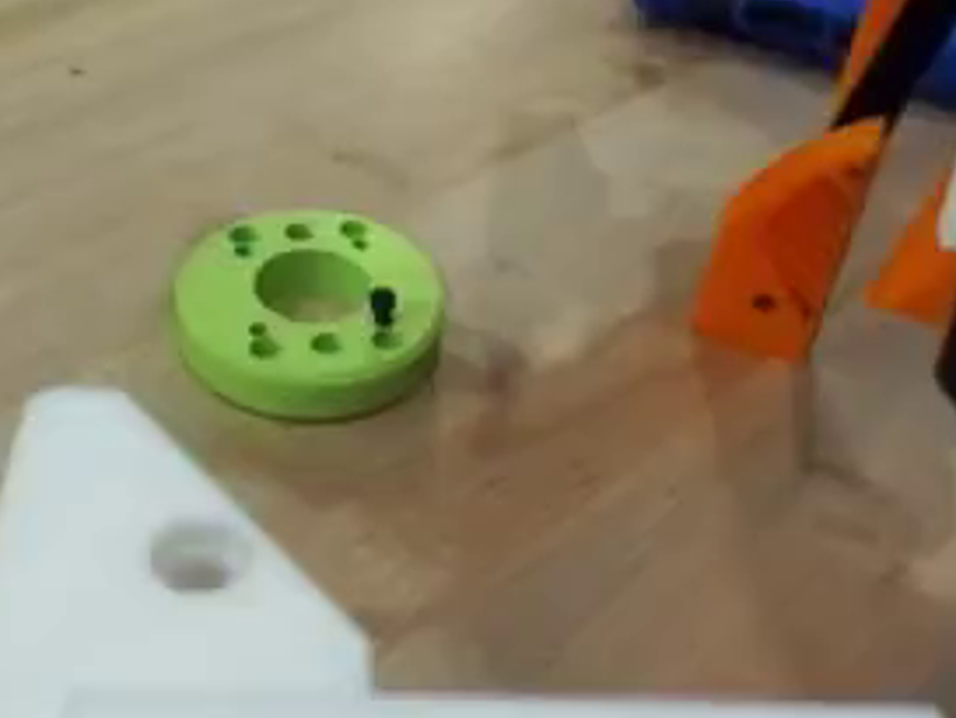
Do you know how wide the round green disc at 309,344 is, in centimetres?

8.6 cm

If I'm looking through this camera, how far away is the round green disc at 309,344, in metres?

0.398 m

